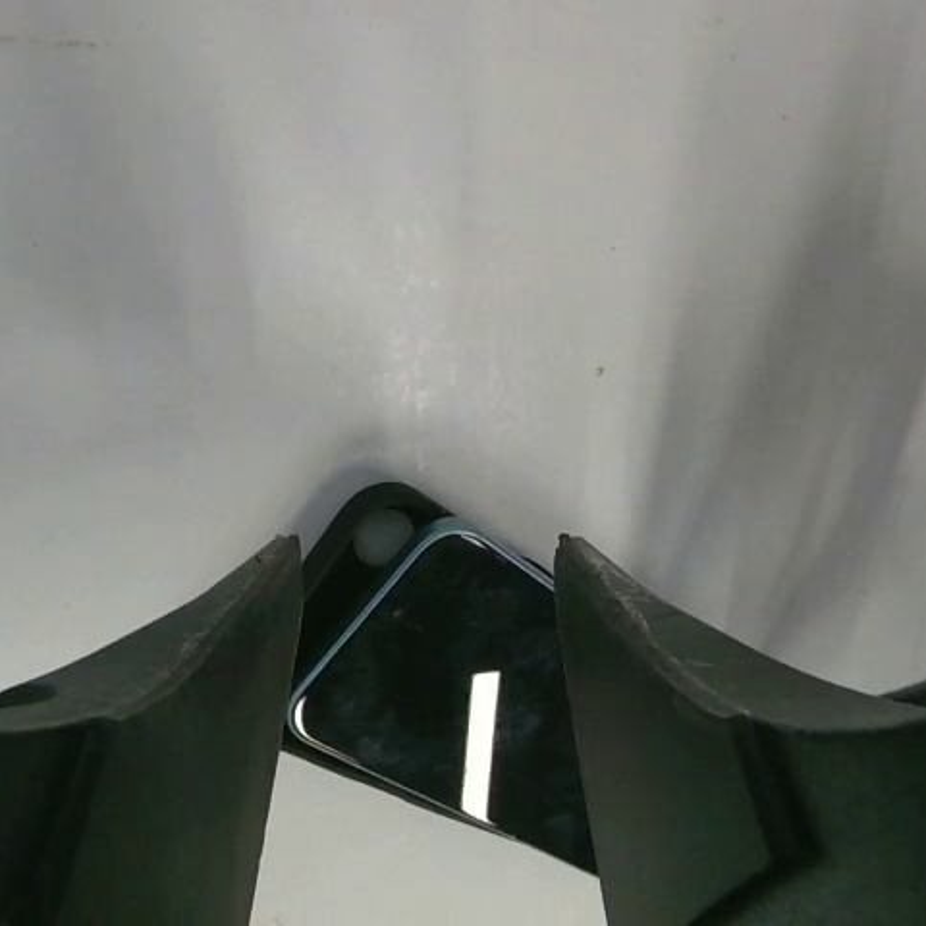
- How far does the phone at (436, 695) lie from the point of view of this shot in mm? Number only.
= 201
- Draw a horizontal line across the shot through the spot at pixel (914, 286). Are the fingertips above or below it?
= below
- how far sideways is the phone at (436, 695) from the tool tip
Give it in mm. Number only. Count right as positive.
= 3
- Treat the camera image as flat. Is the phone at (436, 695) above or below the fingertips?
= below
